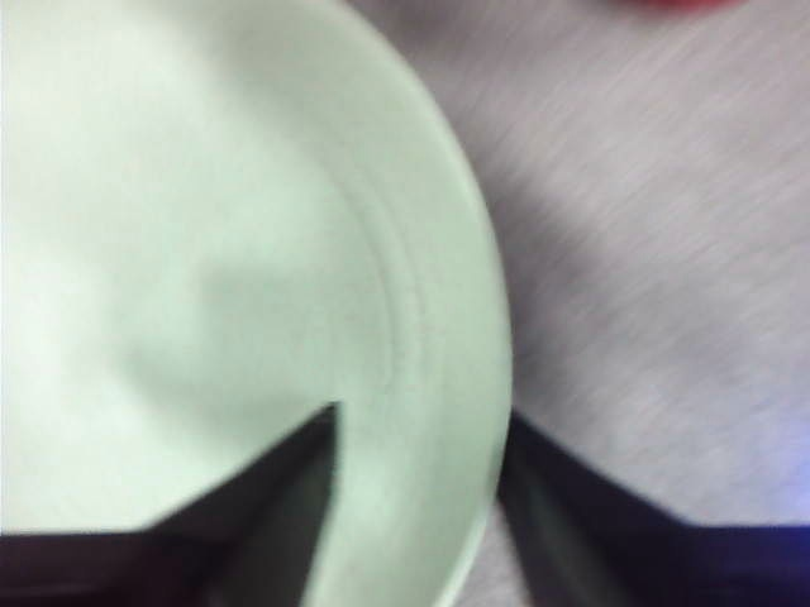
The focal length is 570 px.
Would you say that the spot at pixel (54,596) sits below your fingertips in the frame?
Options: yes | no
yes

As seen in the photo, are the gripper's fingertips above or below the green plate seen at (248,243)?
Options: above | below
below

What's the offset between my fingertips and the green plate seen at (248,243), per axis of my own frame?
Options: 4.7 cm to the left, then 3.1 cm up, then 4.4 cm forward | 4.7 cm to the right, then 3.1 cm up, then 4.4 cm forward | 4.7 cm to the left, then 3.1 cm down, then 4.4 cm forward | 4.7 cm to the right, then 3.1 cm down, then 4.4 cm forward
4.7 cm to the left, then 3.1 cm up, then 4.4 cm forward

